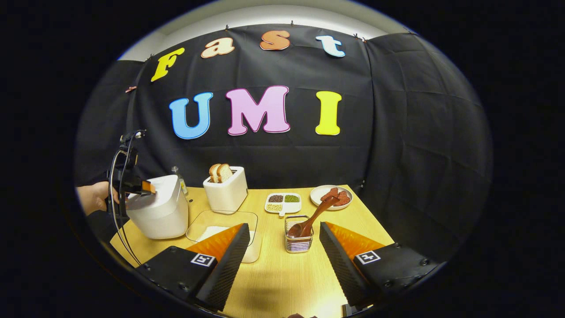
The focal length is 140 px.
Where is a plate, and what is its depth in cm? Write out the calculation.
Pixel: (281, 208)
Opposite edges: (265, 204), (301, 204)
Size in pixels = 301 - 265 = 36 px
True size ≈ 15.9 cm
Depth = focal length · true size / size in pixels = 140 · 15.9 / 36 = 61.8 cm
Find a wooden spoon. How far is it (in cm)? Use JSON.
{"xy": [299, 231], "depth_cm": 34.0}
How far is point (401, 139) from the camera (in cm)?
61.0
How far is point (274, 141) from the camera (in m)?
0.787
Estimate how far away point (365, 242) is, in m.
0.084
